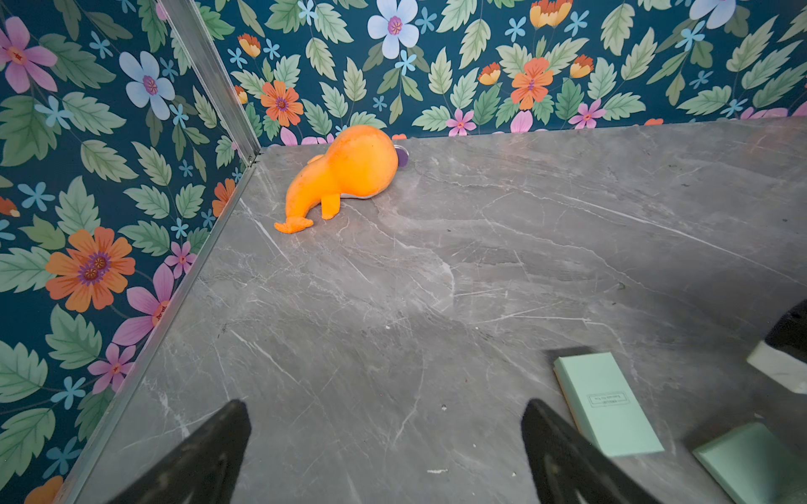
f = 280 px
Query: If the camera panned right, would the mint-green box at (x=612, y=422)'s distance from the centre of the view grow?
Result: no
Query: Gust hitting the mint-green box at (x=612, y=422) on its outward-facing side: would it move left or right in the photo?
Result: left
